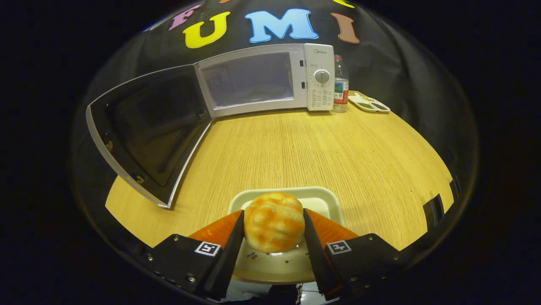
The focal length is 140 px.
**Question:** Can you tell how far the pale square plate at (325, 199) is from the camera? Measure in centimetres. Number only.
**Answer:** 17.6

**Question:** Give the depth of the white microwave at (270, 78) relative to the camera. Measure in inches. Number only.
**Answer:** 12.4

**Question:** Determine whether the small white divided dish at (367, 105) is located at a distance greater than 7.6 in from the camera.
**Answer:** Yes.

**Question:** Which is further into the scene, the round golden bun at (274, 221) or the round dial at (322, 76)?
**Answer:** round dial

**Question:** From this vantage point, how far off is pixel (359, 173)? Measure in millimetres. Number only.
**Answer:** 201

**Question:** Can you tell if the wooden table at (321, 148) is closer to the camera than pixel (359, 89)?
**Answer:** Yes.

